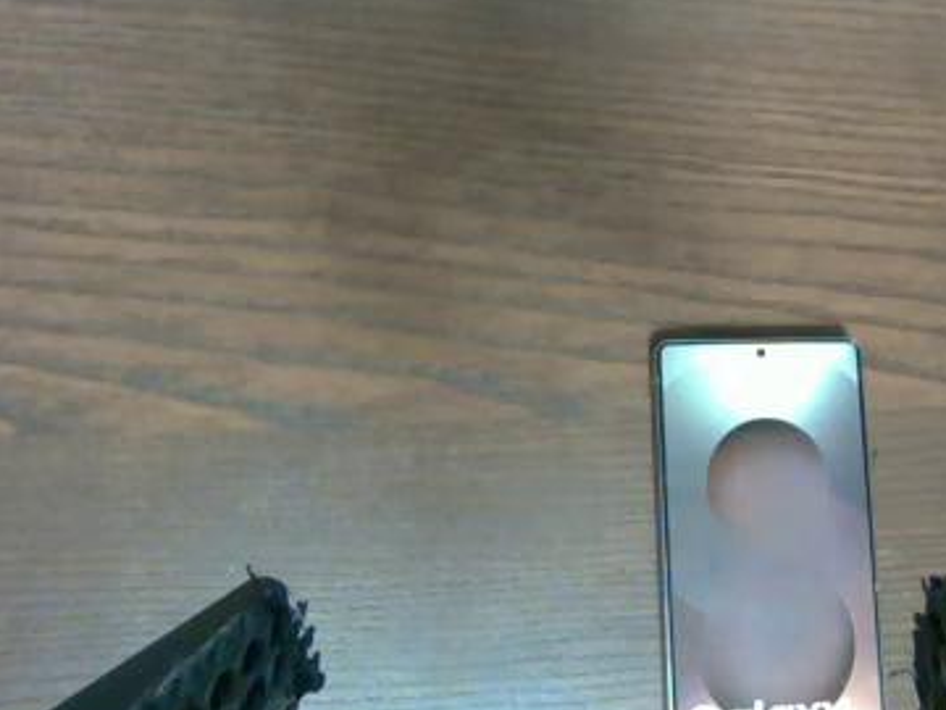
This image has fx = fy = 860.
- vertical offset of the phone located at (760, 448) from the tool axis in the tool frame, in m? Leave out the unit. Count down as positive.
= 0.096
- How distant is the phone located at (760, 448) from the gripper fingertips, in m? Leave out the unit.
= 0.212
